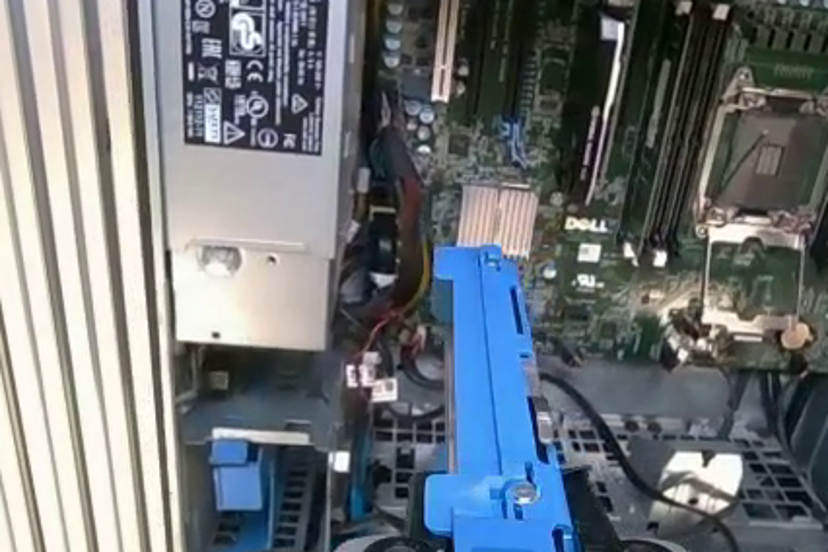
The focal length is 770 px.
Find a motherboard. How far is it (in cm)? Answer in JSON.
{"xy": [657, 69], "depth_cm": 42.3}
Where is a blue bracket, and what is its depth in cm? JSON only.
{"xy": [498, 500], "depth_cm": 14.9}
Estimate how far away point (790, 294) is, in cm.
49.2
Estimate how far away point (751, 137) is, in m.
0.444
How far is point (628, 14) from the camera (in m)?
0.351
